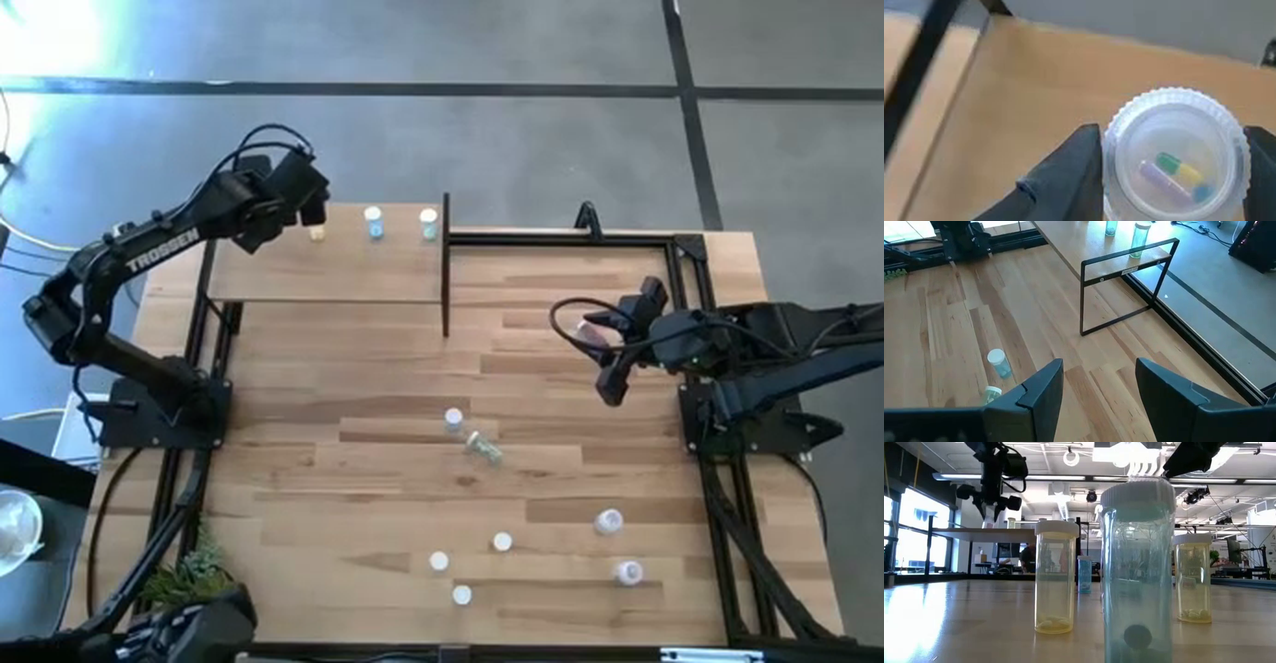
Give the 3D distance separating the spot at (1083, 170) and the spot at (1063, 87).
About 10.0cm.
What's the straight distance from the spot at (1186, 158) over to the spot at (889, 212)?
About 12.4cm.
Which one is more distant from the lens: the spot at (889, 212) or the spot at (1195, 161)?
The spot at (889, 212).
what depth is the spot at (1096, 131) at
About 10.2cm.
